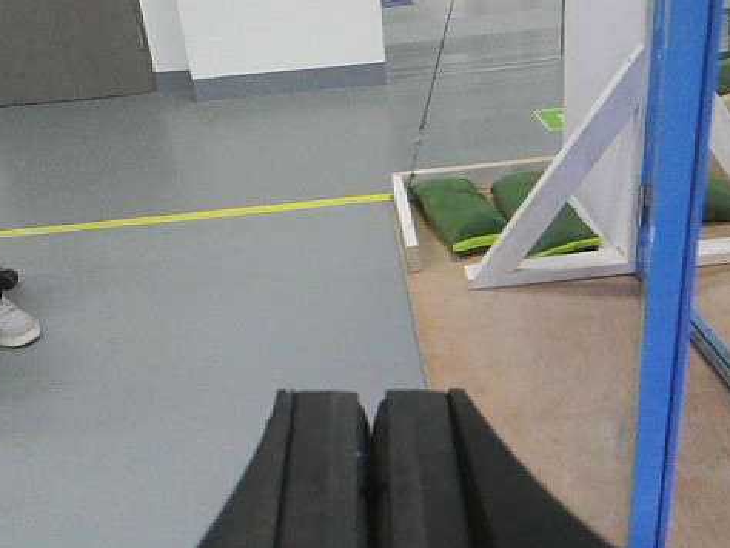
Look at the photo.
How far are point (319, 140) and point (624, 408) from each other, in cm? ~193.2 cm
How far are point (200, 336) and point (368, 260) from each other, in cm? ~52.5 cm
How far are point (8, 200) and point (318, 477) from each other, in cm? ~307.1 cm
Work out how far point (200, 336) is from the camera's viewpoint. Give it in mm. Point (200, 336) sits about 1887 mm away.
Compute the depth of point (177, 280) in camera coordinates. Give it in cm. 215.6 cm, roughly.
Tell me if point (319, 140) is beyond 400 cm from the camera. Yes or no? No.
